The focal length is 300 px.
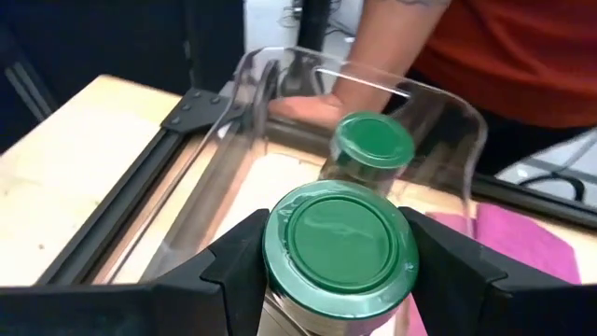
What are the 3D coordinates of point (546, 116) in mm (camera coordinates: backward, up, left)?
(-382, 70, -313)

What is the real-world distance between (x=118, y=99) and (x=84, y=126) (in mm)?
47

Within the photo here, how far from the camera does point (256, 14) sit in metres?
2.174

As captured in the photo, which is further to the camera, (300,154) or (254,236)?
(300,154)

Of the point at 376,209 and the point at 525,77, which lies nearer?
the point at 376,209

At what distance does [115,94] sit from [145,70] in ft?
2.596

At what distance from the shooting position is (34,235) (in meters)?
0.221

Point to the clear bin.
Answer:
(279, 103)

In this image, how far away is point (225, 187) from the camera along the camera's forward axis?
0.268 meters

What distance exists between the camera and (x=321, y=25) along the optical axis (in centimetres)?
141.7

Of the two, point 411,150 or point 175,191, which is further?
point 175,191

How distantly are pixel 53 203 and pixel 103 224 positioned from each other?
0.059 meters

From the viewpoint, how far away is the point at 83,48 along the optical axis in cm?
77.8

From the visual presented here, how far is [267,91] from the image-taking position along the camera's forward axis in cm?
26.2

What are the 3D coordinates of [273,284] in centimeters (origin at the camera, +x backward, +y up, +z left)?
(-8.2, -3.1, 0.7)

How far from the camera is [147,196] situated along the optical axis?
0.242m

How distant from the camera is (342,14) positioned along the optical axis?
2.333 meters

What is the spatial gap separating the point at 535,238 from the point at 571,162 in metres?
2.001

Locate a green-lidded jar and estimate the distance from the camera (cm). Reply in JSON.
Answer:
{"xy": [340, 245], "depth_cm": 8.5}
